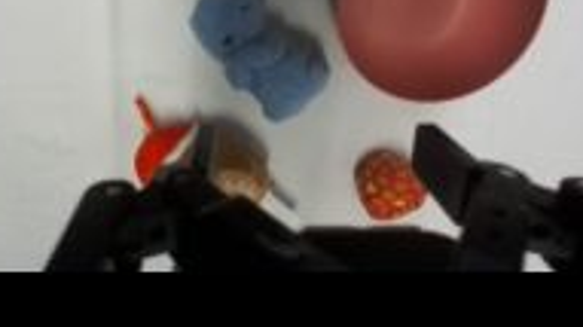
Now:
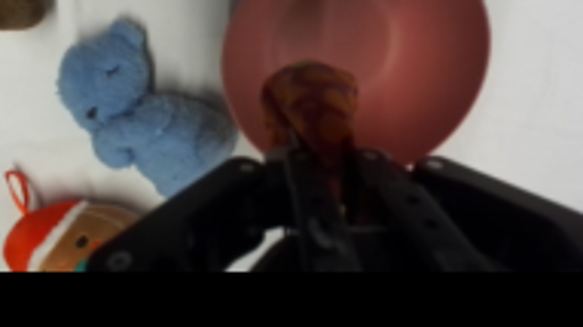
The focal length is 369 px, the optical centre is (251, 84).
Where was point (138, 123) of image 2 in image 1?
[266, 48]
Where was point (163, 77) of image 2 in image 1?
[270, 22]
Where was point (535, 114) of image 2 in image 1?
[576, 65]
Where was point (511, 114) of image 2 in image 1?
[556, 64]
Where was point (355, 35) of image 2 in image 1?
out of view
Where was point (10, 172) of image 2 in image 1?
[136, 99]
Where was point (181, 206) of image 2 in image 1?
on the gripper
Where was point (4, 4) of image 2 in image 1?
out of view
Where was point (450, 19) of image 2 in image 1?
out of view
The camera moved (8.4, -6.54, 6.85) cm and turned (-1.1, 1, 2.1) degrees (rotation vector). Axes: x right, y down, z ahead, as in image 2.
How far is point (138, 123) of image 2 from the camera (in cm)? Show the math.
Same point in image 1: (266, 48)
Lens distortion: small
Without the rotation = (266, 48) rotated by (1.1, -1, -2.1) degrees = (258, 40)
Shift in x = 258 - 138 = 120 px
Pixels from centre = 258 - 251 = 7 px
Depth = (focal length * move right - pixels from centre * move ahead) / shift = (369 * 8.4 - 7 * 6.85) / 120 = (3099.6 - 47.95) / 120 = 3051.65 / 120 = 25.4 cm
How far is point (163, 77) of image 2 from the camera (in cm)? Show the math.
Same point in image 1: (270, 22)
Lens distortion: small
Without the rotation = (270, 22) rotated by (1.1, -1, -2.1) degrees = (261, 14)
Shift in x = 261 - 163 = 98 px
Pixels from centre = 261 - 251 = 10 px
Depth = (focal length * move right - pixels from centre * move ahead) / shift = (369 * 8.4 - 10 * 6.85) / 98 = (3099.6 - 68.5) / 98 = 3031.1 / 98 = 30.9 cm
